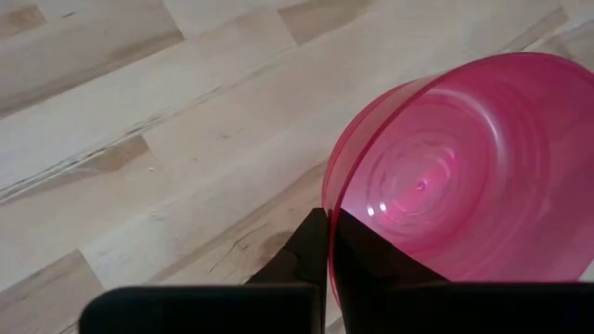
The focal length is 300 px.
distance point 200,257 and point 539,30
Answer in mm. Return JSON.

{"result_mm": 388}

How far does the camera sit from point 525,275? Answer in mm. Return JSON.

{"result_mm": 139}

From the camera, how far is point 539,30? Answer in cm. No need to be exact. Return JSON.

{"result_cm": 31}

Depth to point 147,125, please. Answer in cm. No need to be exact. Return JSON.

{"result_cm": 20}

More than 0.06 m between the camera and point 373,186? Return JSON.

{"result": true}

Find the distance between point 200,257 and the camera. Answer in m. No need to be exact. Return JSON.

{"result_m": 0.19}

